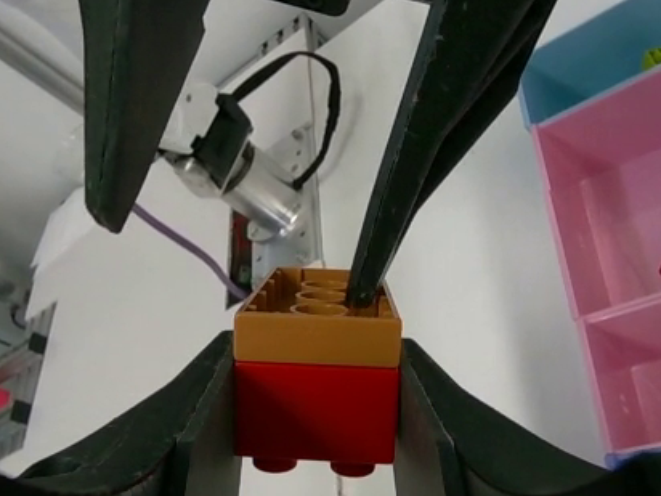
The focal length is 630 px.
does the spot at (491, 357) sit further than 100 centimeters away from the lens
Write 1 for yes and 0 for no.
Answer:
0
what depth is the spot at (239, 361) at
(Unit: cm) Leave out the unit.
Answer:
11.9
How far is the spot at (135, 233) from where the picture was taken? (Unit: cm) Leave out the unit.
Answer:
89.8
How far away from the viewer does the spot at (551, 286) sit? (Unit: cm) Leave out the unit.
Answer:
44.7
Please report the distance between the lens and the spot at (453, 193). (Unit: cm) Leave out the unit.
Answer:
55.0
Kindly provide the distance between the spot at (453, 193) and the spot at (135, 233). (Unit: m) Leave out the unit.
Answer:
0.520
